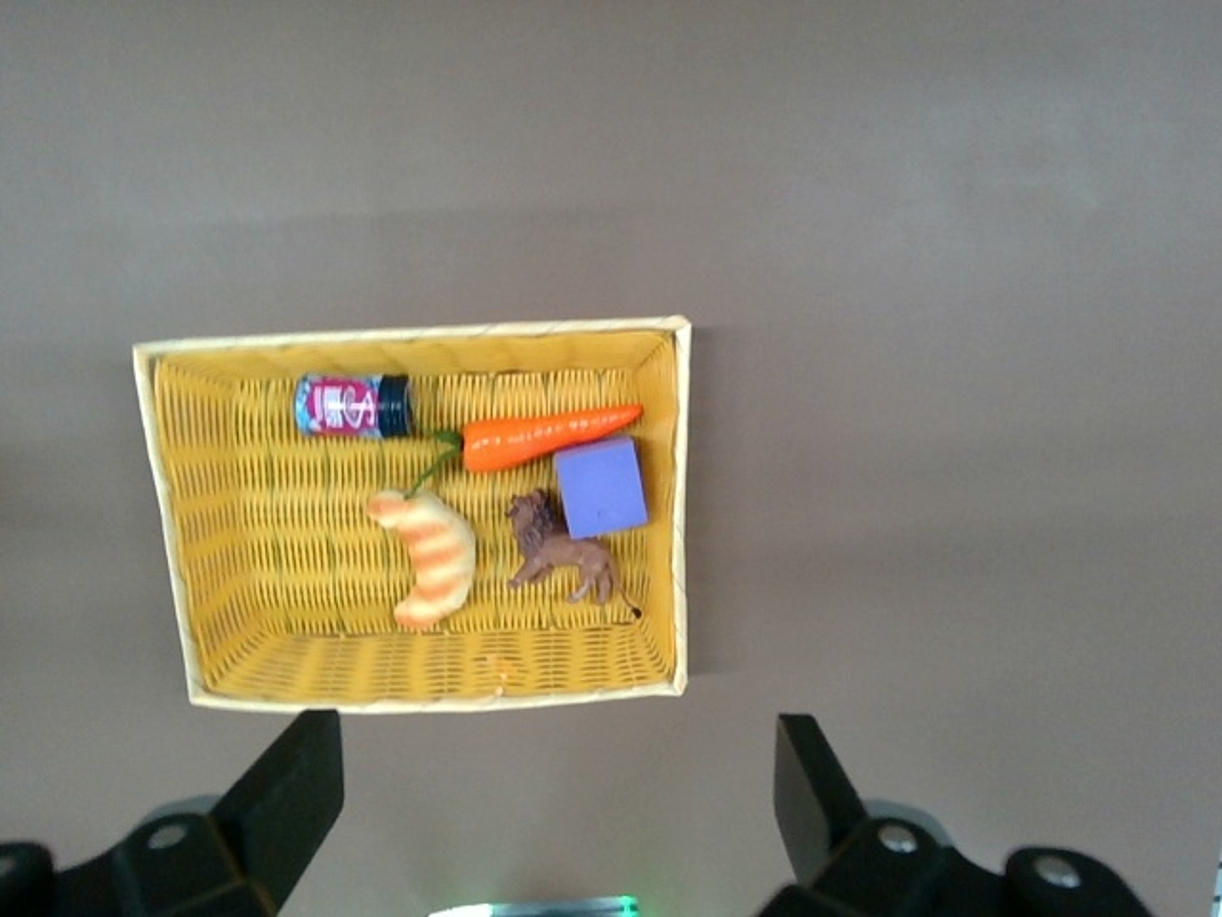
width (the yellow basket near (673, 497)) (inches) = 14.9
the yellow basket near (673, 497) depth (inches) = 21.3
